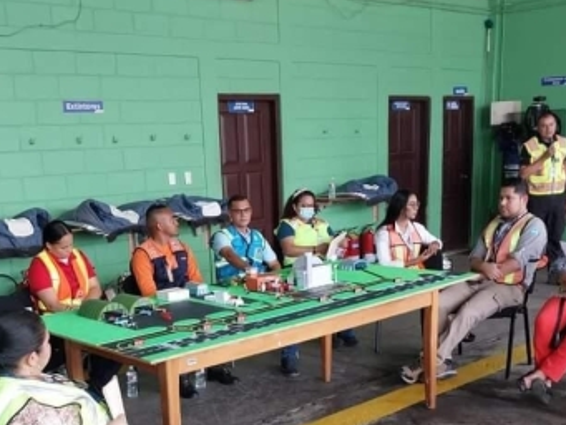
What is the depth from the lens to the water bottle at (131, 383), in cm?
460.9
